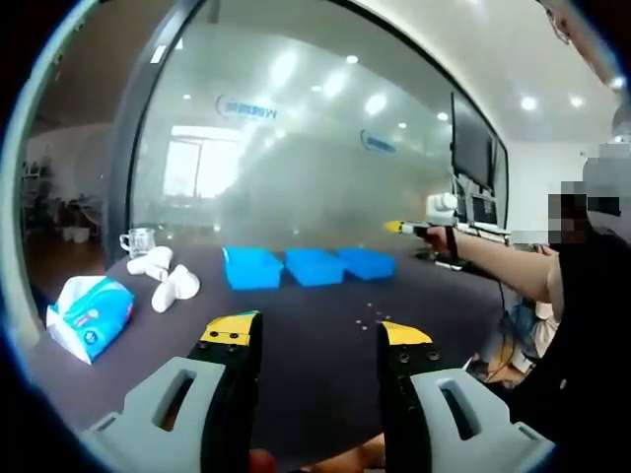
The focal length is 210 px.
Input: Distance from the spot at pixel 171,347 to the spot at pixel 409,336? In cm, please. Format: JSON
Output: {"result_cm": 28}
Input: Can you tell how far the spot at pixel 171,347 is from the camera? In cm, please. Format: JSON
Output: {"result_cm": 19}
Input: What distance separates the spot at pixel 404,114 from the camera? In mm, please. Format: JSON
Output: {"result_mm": 1022}
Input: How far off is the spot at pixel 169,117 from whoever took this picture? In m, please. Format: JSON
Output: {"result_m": 0.52}
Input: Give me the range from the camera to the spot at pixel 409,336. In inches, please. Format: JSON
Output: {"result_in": 3}
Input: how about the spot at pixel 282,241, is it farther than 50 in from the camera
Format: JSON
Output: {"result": false}
